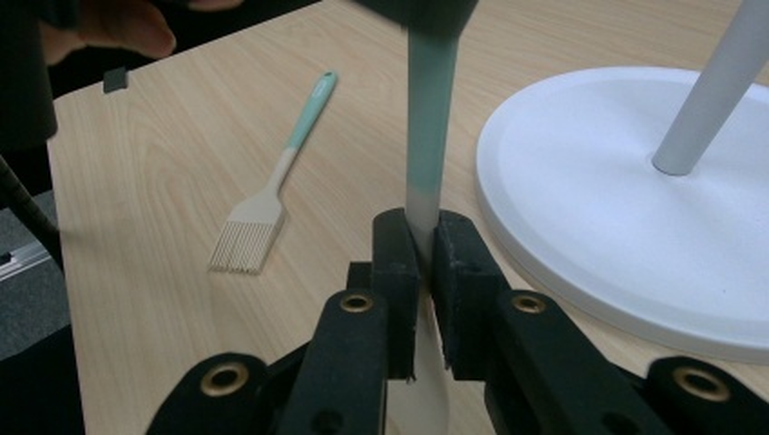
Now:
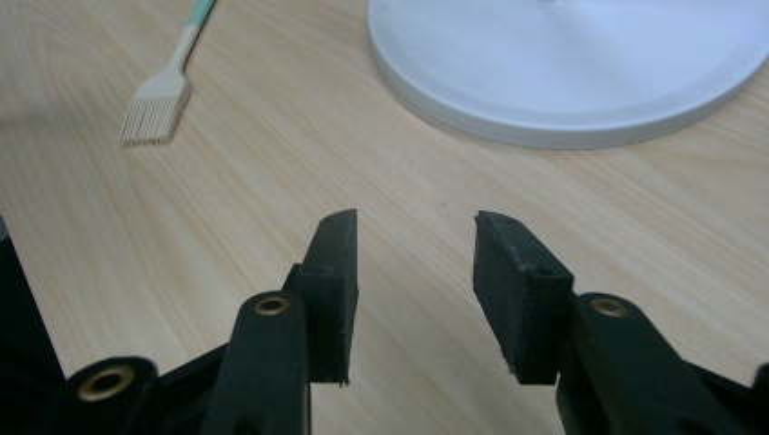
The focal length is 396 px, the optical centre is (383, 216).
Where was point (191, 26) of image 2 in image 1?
[290, 149]
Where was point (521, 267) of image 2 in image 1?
on the gripper
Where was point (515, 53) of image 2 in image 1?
[643, 231]
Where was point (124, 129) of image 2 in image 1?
[214, 253]
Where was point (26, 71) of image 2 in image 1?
[124, 171]
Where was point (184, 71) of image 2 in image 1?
[279, 195]
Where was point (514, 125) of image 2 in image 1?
[657, 324]
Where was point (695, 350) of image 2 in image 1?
out of view
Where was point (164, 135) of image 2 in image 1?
[255, 266]
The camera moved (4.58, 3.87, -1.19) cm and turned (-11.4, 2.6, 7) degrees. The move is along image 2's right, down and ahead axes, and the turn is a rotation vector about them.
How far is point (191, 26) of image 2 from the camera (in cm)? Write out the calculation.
Same point in image 1: (290, 149)
Lens distortion: small
Corrected for the turn = (290, 149) rotated by (11.4, -2.6, -7) degrees = (252, 77)
Shift in x = 252 - 191 = 61 px
Pixels from centre = 252 - 383 = -131 px
Depth = (focal length * move right - pixels from centre * move ahead) / shift = (396 * 4.58 - (-131) * (-1.19)) / 61 = (1813.68 - 155.89) / 61 = 1657.79 / 61 = 27.2 cm
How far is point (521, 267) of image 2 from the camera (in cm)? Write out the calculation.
Same point in image 1: it moves with the camera, so can't triangulate
Depth by eye ≈ 7.5 cm
